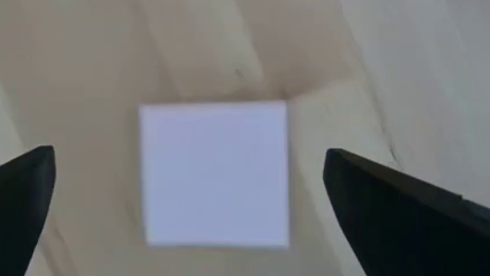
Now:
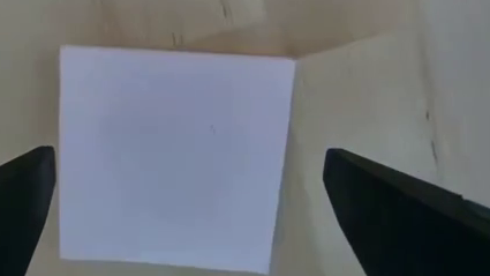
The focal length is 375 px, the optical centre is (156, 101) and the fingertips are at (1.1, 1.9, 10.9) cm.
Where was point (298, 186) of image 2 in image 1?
[300, 187]
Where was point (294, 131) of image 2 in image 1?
[293, 147]
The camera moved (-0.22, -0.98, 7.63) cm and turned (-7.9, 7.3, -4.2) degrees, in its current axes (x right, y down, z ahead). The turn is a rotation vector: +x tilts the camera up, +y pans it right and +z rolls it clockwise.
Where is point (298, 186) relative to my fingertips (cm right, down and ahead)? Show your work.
In image 1: (300, 187)
Lens distortion: small
With the camera's turn undone = (300, 187) rotated by (7.9, -7.3, 4.2) degrees = (241, 140)
Disparity in x = 241 - 298 = -57 px
Pixels from centre = 241 - 156 = 85 px
Depth = (focal length * move right - pixels from centre * move ahead) / disparity = (375 * (-0.22) - 85 * 7.63) / (-57) = (-82.5 - 648.55) / (-57) = -731.05 / (-57) = 12.8 cm
Right of the camera = (x - centre x) * depth / focal length = (298 - 156) * 12.8 / 375 = 4.8 cm
Down from the camera = (y - centre y) * depth / focal length = (186 - 101) * 12.8 / 375 = 2.9 cm
From the fingertips = (right, down, depth) - fingertips = (4.8, 2.9, 12.8) - (1.1, 1.9, 10.9) = (3.7, 1.0, 1.9) cm
Between the fingers? maybe
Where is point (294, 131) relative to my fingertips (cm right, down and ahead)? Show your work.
In image 1: (293, 147)
Lens distortion: small
With the camera's turn undone = (293, 147) rotated by (7.9, -7.3, 4.2) degrees = (238, 102)
Disparity in x = 238 - 294 = -56 px
Pixels from centre = 238 - 156 = 82 px
Depth = (focal length * move right - pixels from centre * move ahead) / disparity = (375 * (-0.22) - 82 * 7.63) / (-56) = (-82.5 - 625.66) / (-56) = -708.16 / (-56) = 12.6 cm
Right of the camera = (x - centre x) * depth / focal length = (294 - 156) * 12.6 / 375 = 4.6 cm
Down from the camera = (y - centre y) * depth / focal length = (131 - 101) * 12.6 / 375 = 1.0 cm
From the fingertips = (right, down, depth) - fingertips = (4.6, 1.0, 12.6) - (1.1, 1.9, 10.9) = (3.5, -0.9, 1.7) cm
Between the fingers? no
